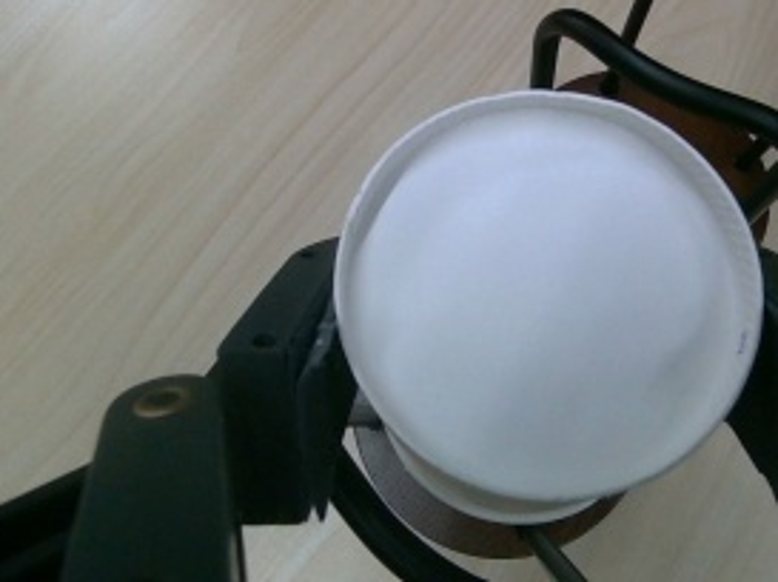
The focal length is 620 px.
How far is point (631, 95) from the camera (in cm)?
26.3
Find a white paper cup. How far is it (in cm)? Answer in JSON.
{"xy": [551, 292], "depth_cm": 7.7}
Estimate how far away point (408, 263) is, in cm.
7.9
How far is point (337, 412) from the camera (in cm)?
8.2
